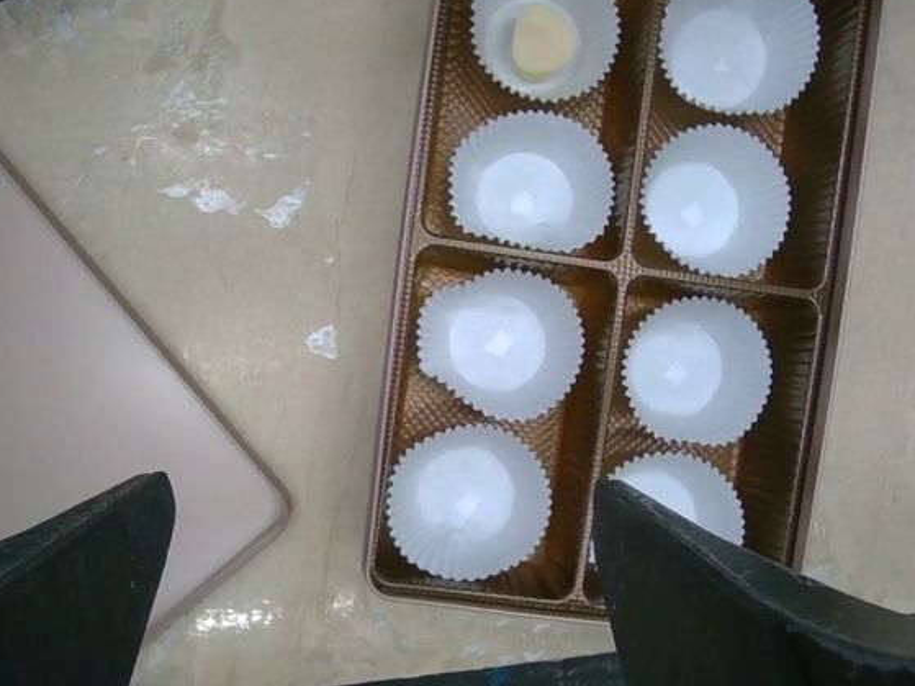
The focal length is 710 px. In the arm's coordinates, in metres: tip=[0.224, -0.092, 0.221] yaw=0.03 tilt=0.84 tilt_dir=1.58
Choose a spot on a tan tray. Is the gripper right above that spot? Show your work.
Tan tray: pixel (621, 277)
Going straight down, the gripper lands at: (385, 430)
Gap right in the image ≈ 0.105 m
Gap up in the image ≈ 0.070 m
Image right, in the arm's axes = (cos(yaw), sin(yaw)) = (cos(0.03), sin(0.03)) = (1.000, 0.030)
Image up, in the arm's axes = (-sin(yaw), cos(yaw)) = (-0.030, 1.000)
Move = gap right × image right + gap up × image up = 0.105 × (1.000, 0.030) + 0.070 × (-0.030, 1.000) = (0.103, 0.073) m
New position = tip + move = (0.224, -0.092) + (0.103, 0.073) = (0.327, -0.019) m
Length of the move = √(0.103² + 0.073²) = 0.126 m
Lined up (within 0.02 m)? 0.126 ≥ 0.02, so no
